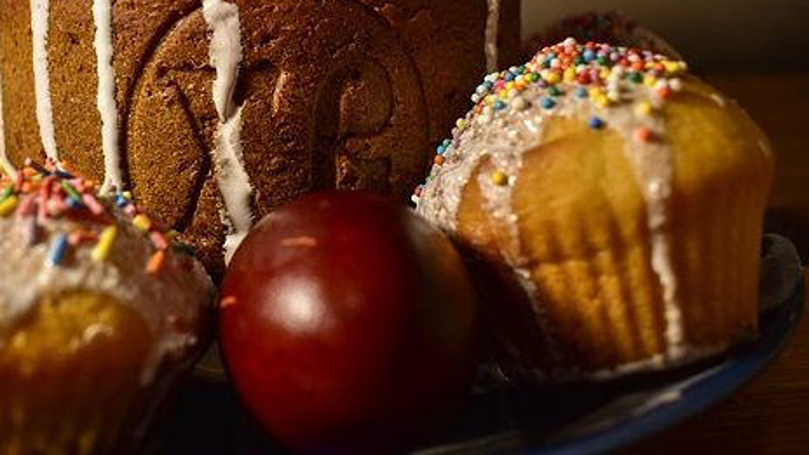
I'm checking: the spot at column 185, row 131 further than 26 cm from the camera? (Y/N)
Y.
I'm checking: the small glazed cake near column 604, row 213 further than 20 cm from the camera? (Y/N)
Y.
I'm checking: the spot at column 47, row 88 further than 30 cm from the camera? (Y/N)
Y.
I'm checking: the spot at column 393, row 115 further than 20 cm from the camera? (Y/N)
Y.
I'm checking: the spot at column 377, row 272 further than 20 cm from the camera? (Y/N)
Y.
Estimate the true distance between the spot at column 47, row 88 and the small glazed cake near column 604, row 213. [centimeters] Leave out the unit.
14.5
